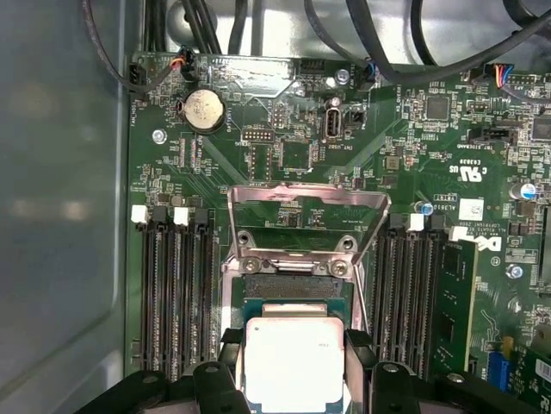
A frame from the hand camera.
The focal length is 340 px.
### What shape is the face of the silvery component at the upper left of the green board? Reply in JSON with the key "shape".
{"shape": "round"}

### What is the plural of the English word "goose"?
The plural of "goose" is "geese".

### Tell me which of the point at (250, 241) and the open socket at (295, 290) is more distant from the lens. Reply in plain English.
The farther one is the point at (250, 241).

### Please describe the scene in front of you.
A green circuit board is mounted inside a metal enclosure, with dark cables running along the top. Long black slots stand on both sides of a raised metal frame in the middle. My black gripper is at the bottom of the view, around a flat, shiny square part.

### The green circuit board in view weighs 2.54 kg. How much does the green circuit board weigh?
The green circuit board weighs 2.54 kg.

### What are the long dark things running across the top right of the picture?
Black cables

